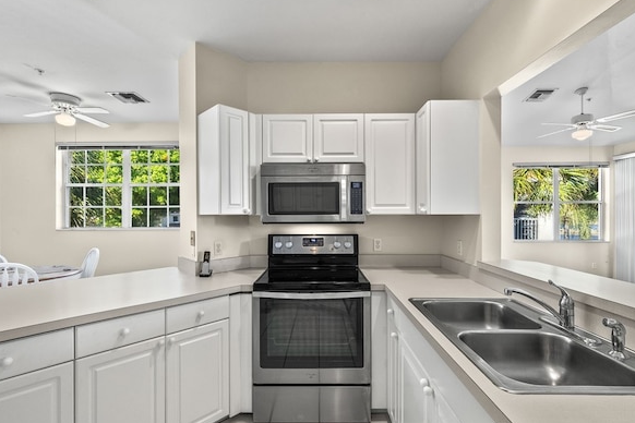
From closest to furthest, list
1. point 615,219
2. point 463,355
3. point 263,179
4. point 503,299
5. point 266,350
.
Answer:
point 463,355
point 503,299
point 266,350
point 263,179
point 615,219

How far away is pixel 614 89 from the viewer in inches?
141

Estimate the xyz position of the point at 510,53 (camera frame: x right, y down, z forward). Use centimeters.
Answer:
(105, -86, 180)

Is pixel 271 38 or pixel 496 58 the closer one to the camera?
pixel 496 58

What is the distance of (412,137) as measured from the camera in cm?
248

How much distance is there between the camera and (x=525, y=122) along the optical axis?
4752 millimetres

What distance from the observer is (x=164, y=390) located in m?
1.68

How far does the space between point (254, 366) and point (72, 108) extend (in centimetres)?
336

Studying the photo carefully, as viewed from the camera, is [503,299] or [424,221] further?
[424,221]

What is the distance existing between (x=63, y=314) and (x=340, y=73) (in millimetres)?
2495

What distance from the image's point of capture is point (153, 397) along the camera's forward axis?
1640mm

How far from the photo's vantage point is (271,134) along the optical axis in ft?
8.24

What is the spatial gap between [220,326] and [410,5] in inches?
89.7

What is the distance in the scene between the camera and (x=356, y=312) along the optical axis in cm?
205

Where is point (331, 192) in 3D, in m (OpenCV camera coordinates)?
(0.10, -0.14, 2.43)

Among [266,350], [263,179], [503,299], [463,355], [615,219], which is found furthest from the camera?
[615,219]

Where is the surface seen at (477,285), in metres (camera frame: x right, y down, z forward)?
(1.00, 0.46, 2.04)

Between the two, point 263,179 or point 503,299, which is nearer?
point 503,299

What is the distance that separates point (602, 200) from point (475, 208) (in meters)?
5.89

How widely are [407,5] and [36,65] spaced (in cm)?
312

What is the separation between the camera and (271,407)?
2.03 metres

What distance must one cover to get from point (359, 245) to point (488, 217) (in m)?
1.03

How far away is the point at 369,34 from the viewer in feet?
7.80
